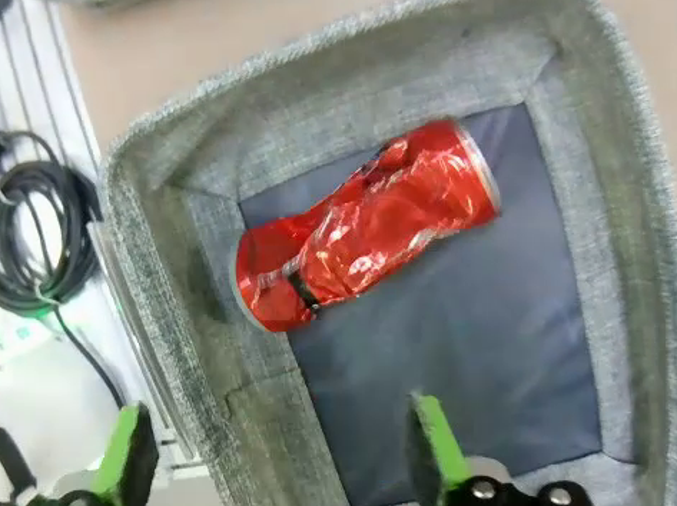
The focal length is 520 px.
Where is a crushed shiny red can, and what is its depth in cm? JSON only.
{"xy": [362, 227], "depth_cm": 23.2}
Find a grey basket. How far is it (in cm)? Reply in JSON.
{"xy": [621, 189], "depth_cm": 19.9}
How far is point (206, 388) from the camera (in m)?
0.237
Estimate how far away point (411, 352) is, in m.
0.270
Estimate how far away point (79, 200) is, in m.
0.455
